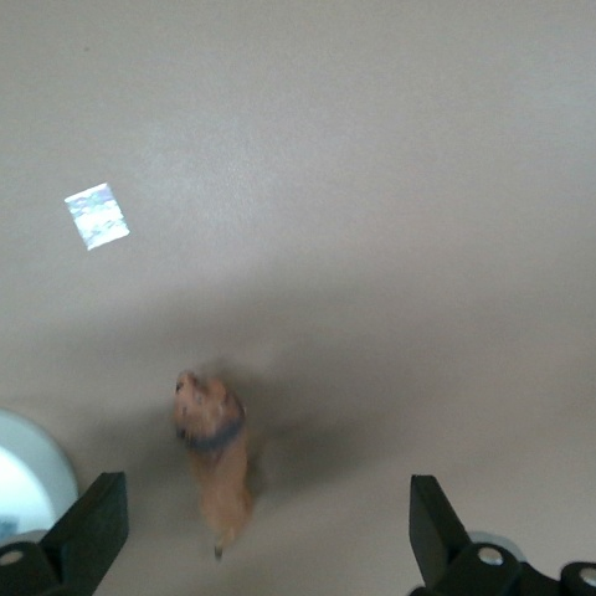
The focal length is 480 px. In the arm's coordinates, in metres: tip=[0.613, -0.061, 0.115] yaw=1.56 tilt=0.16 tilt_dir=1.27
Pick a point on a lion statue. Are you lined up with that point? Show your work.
Lion statue: at (216, 453)
Where the gripper would land: (251, 382)
Gap right in the picture ≈ -0.020 m
Gap up in the picture ≈ -0.016 m
Picture right, in the arm's axes = (cos(yaw), sin(yaw)) = (cos(1.56), sin(1.56)) = (0.011, 1.000)
Picture up, in the arm's axes = (-sin(yaw), cos(yaw)) = (-1.000, 0.011)
Move = gap right × picture right + gap up × picture up = -0.020 × (0.011, 1.000) + (-0.016) × (-1.000, 0.011) = (0.016, -0.020) m
Target = tip + move = (0.613, -0.061) + (0.016, -0.020) = (0.629, -0.081) m
Length of the move = √(0.016² + (-0.020)²) = 0.026 m
Lined up (within 0.02 m)? 0.026 ≥ 0.02, so no
